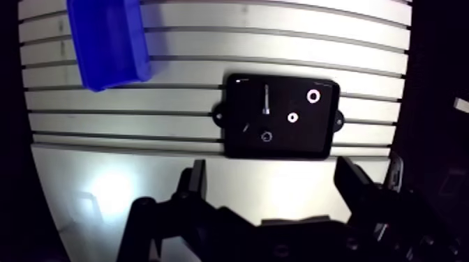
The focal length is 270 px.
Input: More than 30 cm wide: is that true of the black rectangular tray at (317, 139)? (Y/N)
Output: N
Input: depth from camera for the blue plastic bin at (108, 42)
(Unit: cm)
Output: 42.8 cm
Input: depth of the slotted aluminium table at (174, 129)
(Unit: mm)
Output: 488 mm
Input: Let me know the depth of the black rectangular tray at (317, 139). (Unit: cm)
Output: 48.3 cm
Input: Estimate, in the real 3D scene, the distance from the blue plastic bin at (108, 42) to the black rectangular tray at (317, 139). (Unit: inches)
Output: 16.7 in
